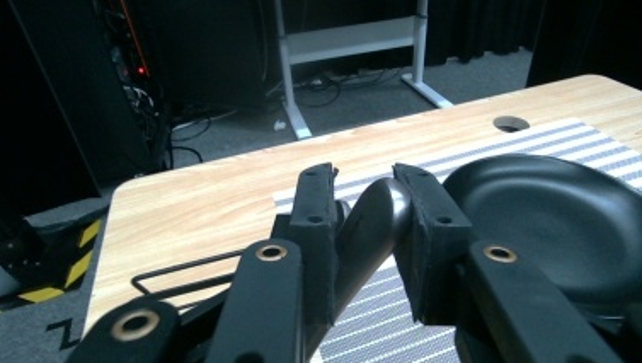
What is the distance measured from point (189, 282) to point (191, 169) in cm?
19.0

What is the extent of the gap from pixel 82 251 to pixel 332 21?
1502mm

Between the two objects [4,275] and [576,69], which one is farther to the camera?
[576,69]

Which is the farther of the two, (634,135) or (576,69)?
(576,69)

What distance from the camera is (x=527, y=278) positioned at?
6.3 cm

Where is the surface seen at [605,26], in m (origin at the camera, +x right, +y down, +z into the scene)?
(0.989, -0.539, 1.247)

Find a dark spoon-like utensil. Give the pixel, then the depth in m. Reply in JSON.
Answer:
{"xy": [373, 225], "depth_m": 0.090}

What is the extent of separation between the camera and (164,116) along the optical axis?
5.707 ft

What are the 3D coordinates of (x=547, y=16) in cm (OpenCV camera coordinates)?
(80.0, -58.4, 127.0)

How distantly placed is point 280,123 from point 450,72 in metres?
1.09

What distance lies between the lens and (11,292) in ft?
3.58

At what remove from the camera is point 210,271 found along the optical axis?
1.192 ft

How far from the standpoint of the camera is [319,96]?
2.02m

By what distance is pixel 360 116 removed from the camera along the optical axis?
71.51 inches

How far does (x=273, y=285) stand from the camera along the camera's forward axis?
6.2cm

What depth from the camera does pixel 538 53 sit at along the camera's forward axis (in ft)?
4.43

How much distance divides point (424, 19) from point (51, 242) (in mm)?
1828
